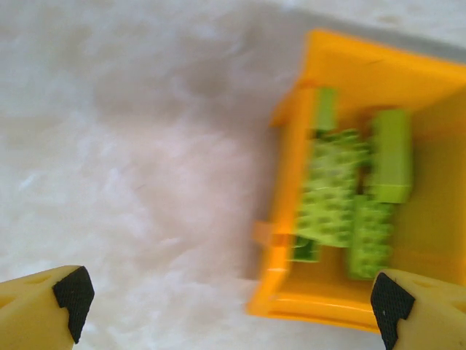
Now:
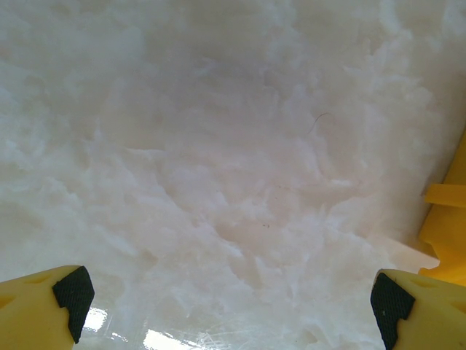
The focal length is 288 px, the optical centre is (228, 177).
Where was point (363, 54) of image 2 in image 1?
[164, 126]
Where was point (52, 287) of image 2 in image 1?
on the gripper
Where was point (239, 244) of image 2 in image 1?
[90, 319]
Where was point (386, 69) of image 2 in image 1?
[189, 133]
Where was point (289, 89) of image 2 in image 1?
[105, 175]
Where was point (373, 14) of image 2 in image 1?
[165, 92]
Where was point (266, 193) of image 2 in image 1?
[105, 268]
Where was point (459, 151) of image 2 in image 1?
[271, 184]
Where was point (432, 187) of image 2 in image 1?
[253, 222]
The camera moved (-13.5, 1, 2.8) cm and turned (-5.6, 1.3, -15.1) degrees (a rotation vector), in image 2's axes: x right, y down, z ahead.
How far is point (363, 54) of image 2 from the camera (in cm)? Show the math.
In image 1: (164, 126)
Lens distortion: small
Without the rotation = (164, 126) rotated by (5.6, -1.3, 15.1) degrees = (175, 80)
Parallax in x = 175 − 363 = -188 px
Pixels from centre = 175 − 228 = -53 px
Depth = (focal length × move right − pixels from centre × move ahead) ÷ parallax = (288 × (-13.5) − (-53) × 2.8) ÷ (-188) = (-3888 − (-148.4)) ÷ (-188) = -3739.6 ÷ (-188) = 19.9 cm
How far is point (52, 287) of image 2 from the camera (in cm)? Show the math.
In image 1: it moves with the camera, so can't triangulate
Depth ≈ 7.6 cm
